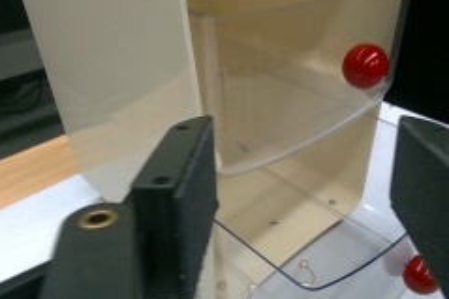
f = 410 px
From the image, the width of the glossy red knob near x=365, y=62 is estimated at 17 millimeters.
